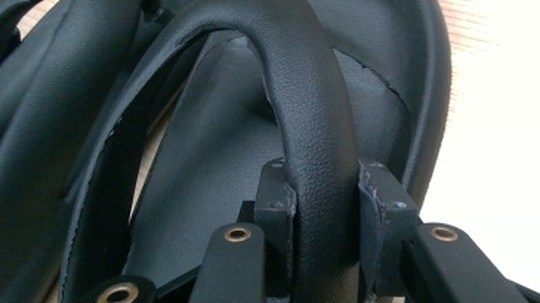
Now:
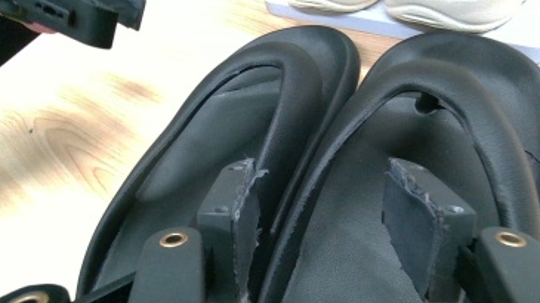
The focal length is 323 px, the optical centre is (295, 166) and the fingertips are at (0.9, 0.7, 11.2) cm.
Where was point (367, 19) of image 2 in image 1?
out of view
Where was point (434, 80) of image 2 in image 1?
[240, 11]
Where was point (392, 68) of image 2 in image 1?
out of view
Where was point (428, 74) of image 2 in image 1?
[234, 3]
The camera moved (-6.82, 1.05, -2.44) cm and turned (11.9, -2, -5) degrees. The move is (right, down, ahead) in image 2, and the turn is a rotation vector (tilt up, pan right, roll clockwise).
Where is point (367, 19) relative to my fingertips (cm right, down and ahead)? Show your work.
Match in image 1: out of view, so can't triangulate
Depth ~ 24.2 cm
Right of the camera = (x - centre x) * depth / focal length = (367 - 295) * 24.2 / 323 = 5.4 cm
Down from the camera = (y - centre y) * depth / focal length = (19 - 166) * 24.2 / 323 = -11.0 cm
From the fingertips = (right, down, depth) - fingertips = (5.4, -11.0, 24.2) - (0.9, 0.7, 11.2) = (4.5, -11.7, 13.0) cm
Between the fingers? no
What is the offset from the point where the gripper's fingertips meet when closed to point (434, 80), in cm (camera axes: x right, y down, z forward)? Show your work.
Match in image 1: (240, 11)
Lens distortion: small
With the camera's turn undone = (240, 11) rotated by (-11.9, 2, 5) degrees = (265, 84)
Shift in x = 265 - 434 = -169 px
Pixels from centre = 265 - 295 = -30 px
Depth = (focal length * move right - pixels from centre * move ahead) / shift = (323 * (-6.82) - (-30) * (-2.44)) / (-169) = (-2202.86 - 73.2) / (-169) = -2276.06 / (-169) = 13.5 cm
Right of the camera = (x - centre x) * depth / focal length = (434 - 295) * 13.5 / 323 = 5.8 cm
Down from the camera = (y - centre y) * depth / focal length = (80 - 166) * 13.5 / 323 = -3.6 cm
From the fingertips = (right, down, depth) - fingertips = (5.8, -3.6, 13.5) - (0.9, 0.7, 11.2) = (4.9, -4.3, 2.3) cm
Between the fingers? no
